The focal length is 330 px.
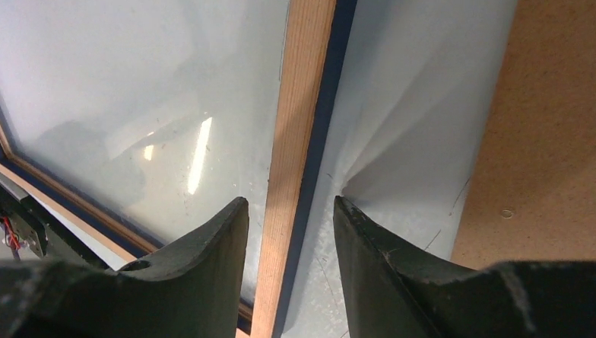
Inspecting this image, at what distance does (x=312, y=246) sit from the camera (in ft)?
0.568

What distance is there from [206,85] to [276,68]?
0.042 m

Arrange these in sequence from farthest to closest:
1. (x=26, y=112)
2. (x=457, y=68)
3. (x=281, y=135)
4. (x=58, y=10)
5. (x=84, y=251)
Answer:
(x=84, y=251) > (x=26, y=112) > (x=58, y=10) > (x=281, y=135) > (x=457, y=68)

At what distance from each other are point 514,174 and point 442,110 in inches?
1.20

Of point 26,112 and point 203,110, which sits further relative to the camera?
point 26,112

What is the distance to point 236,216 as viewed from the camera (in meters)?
0.116

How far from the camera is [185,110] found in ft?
0.566

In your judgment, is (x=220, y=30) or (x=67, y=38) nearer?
(x=220, y=30)

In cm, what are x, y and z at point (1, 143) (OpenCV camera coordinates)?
(-29.5, -2.5, 31.5)

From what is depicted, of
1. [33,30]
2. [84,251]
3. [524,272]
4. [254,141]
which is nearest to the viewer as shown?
[524,272]

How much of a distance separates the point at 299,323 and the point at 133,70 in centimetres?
18.4

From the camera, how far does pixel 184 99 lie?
0.169 metres

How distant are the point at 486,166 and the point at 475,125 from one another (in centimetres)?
1.4

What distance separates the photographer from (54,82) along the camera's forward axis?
0.226 m

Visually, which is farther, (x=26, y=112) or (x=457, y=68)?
(x=26, y=112)

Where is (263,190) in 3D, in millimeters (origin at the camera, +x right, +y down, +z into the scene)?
(-18, 11, 172)

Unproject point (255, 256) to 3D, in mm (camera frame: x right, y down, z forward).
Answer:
(-26, 53, 201)

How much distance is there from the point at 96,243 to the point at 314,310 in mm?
258

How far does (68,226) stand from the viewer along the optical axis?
1.149ft

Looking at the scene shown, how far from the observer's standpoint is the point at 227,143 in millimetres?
168

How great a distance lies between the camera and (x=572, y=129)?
93mm

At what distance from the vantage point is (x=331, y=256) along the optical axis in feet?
0.558

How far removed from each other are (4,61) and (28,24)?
2.66 inches
